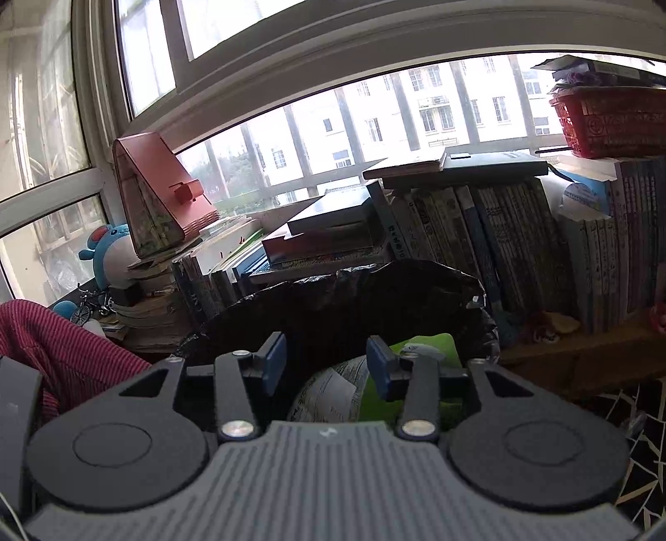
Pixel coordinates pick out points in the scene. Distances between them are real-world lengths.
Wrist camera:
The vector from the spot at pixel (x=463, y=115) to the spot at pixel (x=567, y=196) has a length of 280 millimetres.
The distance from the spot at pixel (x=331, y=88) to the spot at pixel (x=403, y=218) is 273 millimetres.
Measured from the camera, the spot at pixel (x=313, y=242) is 418 millimetres away.
